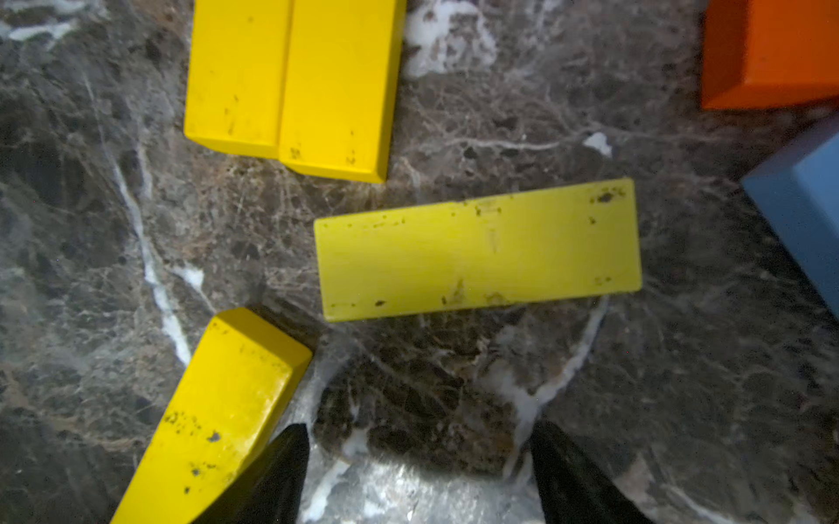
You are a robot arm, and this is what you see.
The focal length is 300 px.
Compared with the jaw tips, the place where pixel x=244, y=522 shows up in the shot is lower.
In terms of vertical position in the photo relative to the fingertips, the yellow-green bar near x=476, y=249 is further up.
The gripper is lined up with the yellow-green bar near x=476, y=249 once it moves 0.7 in right and 2.2 in up.
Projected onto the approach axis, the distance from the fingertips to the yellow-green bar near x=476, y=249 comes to 0.5 in.
